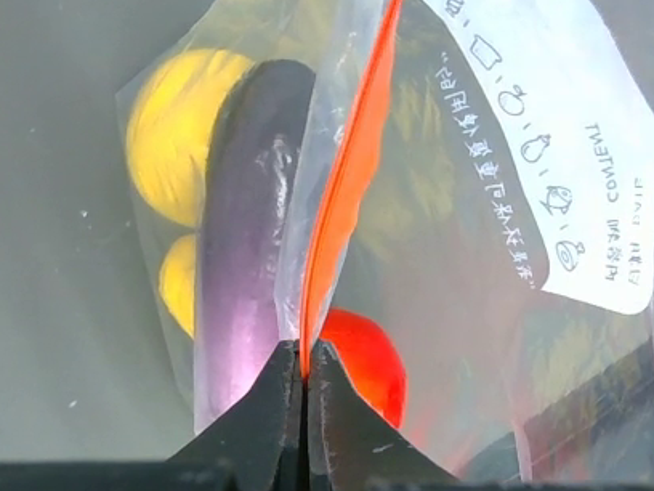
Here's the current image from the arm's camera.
When the point at (12, 148) and the point at (297, 426) are compared by camera distance, the farther is the point at (12, 148).
Comparing the point at (228, 451) and the point at (125, 411), the more distant object is the point at (125, 411).
The real-world distance between the point at (12, 148) and the point at (125, 411) is approximately 0.138 m.
The distance from the camera to the point at (337, 390) comes out to 0.111 m.
Seen from the camera, the point at (16, 342) lies at a depth of 0.287 m.
The depth at the point at (72, 236) is 0.298 m.
